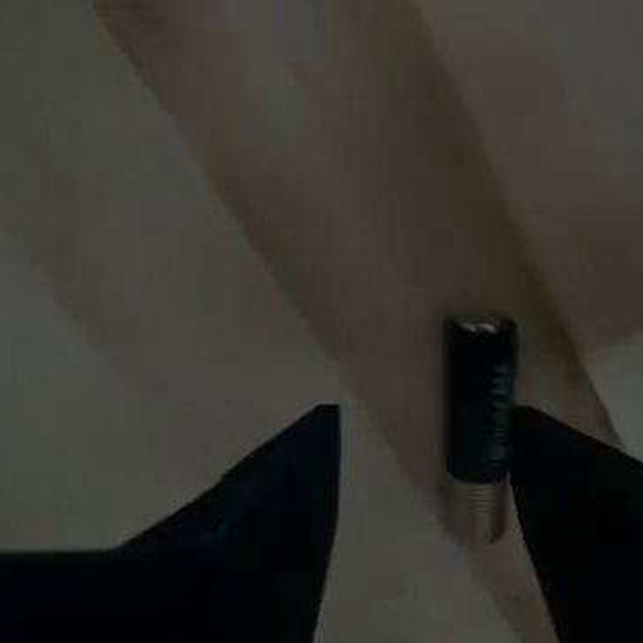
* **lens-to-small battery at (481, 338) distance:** 11 cm
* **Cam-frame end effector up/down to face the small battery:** up
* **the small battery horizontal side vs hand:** right
